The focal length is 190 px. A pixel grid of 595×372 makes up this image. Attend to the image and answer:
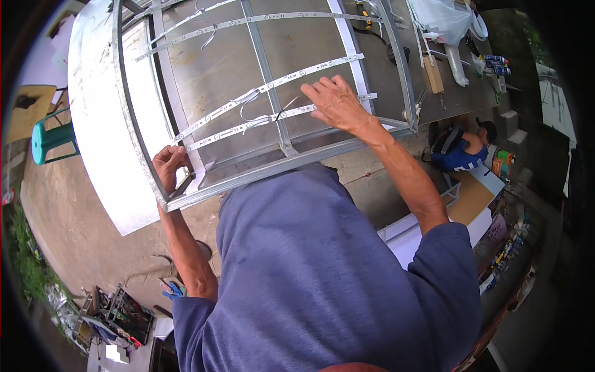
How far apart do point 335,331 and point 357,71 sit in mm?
510

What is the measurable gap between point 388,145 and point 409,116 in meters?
0.14

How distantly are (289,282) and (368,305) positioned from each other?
9.4 centimetres

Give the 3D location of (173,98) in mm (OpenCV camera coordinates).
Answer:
(-271, -211, 330)

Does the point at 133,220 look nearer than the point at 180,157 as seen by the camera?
No

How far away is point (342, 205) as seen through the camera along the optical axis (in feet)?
1.04

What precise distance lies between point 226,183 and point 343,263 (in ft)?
0.82

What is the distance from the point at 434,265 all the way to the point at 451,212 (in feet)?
7.72

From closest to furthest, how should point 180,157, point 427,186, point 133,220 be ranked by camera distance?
point 427,186, point 180,157, point 133,220

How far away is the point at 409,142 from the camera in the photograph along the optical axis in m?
1.44

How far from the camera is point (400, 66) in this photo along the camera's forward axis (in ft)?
1.00

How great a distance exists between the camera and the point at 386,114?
518mm

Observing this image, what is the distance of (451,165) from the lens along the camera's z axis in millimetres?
1243

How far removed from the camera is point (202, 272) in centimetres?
36.6

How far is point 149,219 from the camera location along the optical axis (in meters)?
0.53

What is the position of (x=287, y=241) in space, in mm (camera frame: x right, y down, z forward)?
(-8, 68, 253)

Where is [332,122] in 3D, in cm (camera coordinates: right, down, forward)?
(7.6, -13.4, 34.7)

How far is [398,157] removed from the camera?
311 mm

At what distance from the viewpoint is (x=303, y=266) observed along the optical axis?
21.2 cm

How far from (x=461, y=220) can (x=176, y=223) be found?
2.86 meters

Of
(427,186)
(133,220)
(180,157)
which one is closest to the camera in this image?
(427,186)
